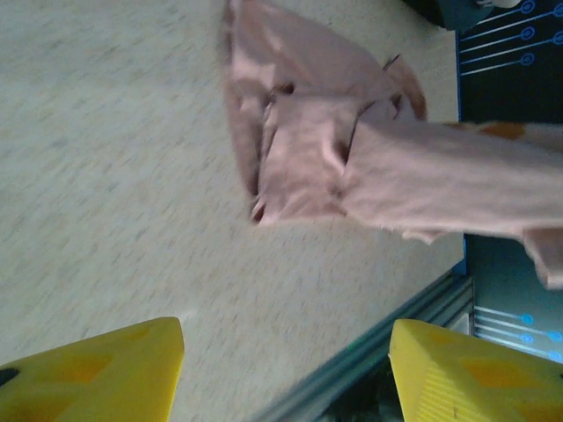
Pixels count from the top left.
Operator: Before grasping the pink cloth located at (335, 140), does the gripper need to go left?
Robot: No
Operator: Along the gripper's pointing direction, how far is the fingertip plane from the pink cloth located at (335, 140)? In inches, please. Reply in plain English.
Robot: Around 10.1 in to go.
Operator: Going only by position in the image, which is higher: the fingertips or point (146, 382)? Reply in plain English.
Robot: In the image, the fingertips appear higher than point (146, 382).
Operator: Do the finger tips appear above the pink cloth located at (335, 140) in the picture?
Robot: No.
